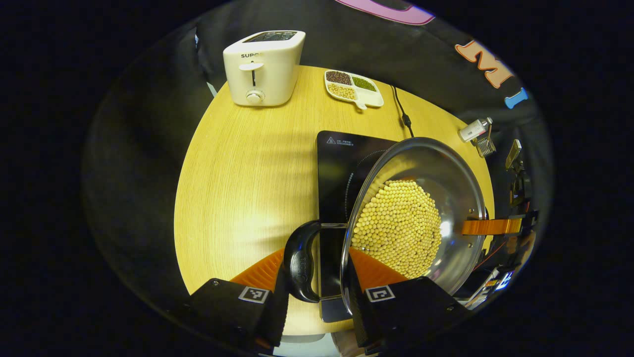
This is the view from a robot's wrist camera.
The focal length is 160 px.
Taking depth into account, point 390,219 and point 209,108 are 417 mm apart.
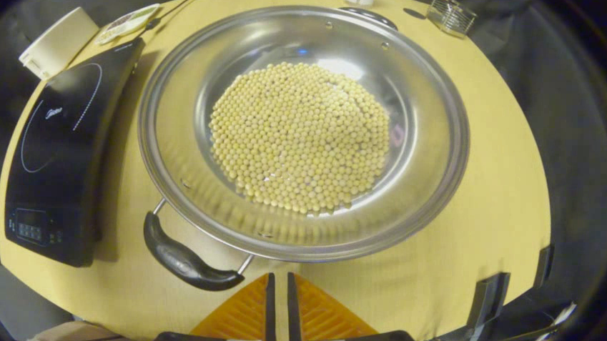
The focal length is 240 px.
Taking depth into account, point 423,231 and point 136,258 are 300 mm apart.
